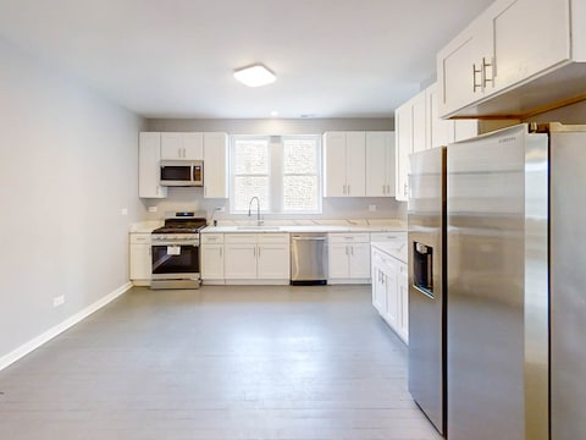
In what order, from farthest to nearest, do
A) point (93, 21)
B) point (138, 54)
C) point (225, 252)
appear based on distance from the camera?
1. point (225, 252)
2. point (138, 54)
3. point (93, 21)

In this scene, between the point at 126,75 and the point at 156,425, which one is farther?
the point at 126,75

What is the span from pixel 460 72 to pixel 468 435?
80.0 inches

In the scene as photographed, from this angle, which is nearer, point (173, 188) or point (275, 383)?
point (275, 383)

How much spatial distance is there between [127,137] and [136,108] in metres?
0.45

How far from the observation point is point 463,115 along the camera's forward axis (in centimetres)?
265

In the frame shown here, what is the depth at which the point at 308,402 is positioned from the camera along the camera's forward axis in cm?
259

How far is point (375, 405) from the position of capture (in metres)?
2.58

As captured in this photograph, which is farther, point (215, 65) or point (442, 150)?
point (215, 65)

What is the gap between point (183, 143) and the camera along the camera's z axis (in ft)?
20.4

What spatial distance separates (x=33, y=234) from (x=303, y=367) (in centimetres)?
269

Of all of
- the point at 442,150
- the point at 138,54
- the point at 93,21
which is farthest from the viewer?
the point at 138,54

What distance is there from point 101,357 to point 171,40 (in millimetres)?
2732

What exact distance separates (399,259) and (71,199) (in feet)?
11.3

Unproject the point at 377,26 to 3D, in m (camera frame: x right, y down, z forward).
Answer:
(0.64, -1.47, 3.00)

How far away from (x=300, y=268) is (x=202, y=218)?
6.18 feet

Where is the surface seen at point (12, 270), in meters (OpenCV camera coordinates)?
(-2.36, 0.43, 3.16)

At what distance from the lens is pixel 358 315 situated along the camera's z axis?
4.48 m

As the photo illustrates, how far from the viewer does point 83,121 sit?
4.37 meters

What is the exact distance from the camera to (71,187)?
4107 millimetres

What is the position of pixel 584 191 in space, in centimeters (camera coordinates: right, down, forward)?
(104, -10, 145)

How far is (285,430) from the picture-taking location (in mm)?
2278

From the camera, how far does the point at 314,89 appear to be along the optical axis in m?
4.76
